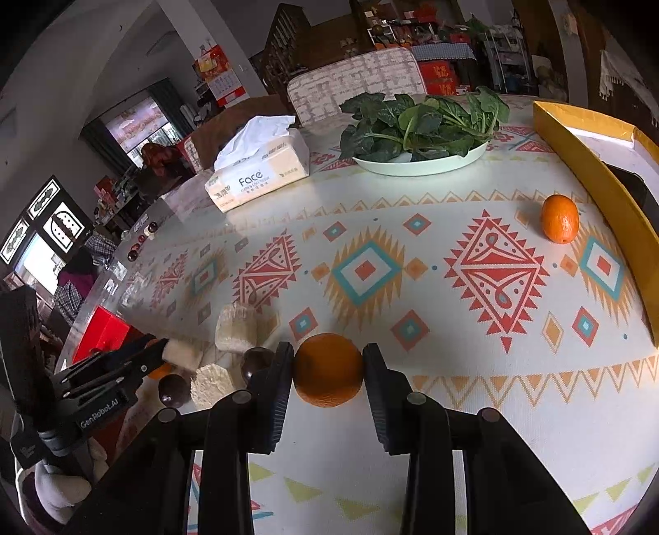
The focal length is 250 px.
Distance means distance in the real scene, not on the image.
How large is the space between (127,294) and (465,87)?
110.23 inches

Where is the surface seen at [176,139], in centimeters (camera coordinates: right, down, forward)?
(-364.8, -356.3, 466.9)

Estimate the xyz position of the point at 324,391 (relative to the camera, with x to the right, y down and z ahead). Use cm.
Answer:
(0.0, 4.8, 10.5)

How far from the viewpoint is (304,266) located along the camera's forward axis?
202 mm

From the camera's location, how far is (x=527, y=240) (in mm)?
132

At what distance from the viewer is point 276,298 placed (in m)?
0.194

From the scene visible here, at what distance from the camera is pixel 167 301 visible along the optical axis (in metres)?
0.269

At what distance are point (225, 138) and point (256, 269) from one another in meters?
0.787

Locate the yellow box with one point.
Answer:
(593, 177)

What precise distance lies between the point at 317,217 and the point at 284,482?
218 millimetres

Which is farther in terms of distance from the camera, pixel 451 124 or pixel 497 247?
pixel 451 124

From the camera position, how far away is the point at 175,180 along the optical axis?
111.30 inches

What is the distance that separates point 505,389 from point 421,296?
0.074m

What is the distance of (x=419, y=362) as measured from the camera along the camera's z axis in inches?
4.82

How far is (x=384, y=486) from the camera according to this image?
0.293 feet

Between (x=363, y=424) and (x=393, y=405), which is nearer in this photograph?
(x=393, y=405)

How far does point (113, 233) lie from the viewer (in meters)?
3.226

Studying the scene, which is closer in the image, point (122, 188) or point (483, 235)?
point (483, 235)
